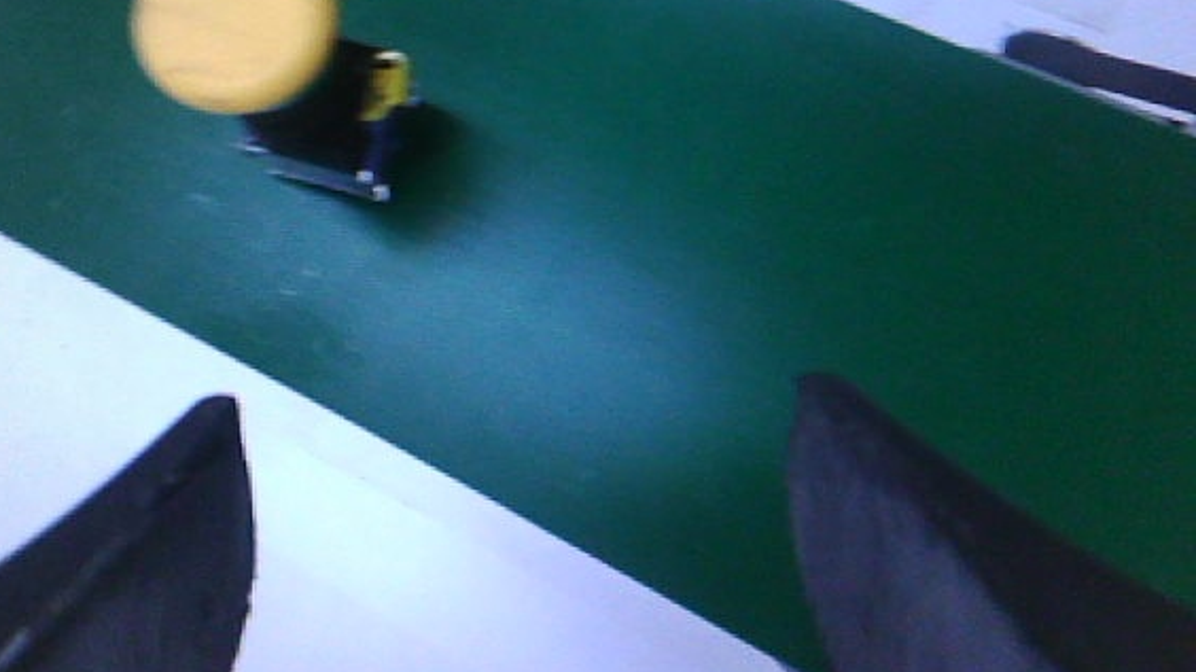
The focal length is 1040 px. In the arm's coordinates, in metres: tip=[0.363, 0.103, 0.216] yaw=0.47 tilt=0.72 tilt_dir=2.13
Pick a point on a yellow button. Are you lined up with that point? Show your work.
Yellow button: pixel (236, 3)
Spot straight below the gripper: (581, 519)
Error right in the picture ≈ -0.055 m
Error up in the picture ≈ 0.086 m
Picture right, in the arm's axes = (cos(yaw), sin(yaw)) = (cos(0.47), sin(0.47)) = (0.892, 0.453)
Picture up, in the arm's axes = (-sin(yaw), cos(yaw)) = (-0.453, 0.892)
Move = error right × picture right + error up × picture up = -0.055 × (0.892, 0.453) + 0.086 × (-0.453, 0.892) = (-0.088, 0.052) m
Goal = tip + move = (0.363, 0.103) + (-0.088, 0.052) = (0.275, 0.155) m
Distance to move = √((-0.088)² + 0.052²) = 0.102 m
Lined up (within 0.02 m)? 0.102 ≥ 0.02, so no
